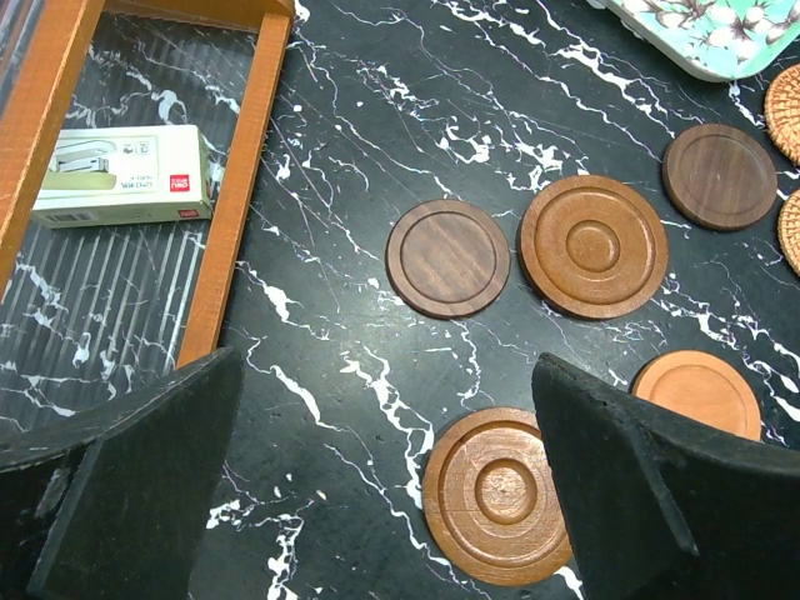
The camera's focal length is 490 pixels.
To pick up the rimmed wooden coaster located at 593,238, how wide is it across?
4.2 in
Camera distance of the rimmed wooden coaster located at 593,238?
14.1 in
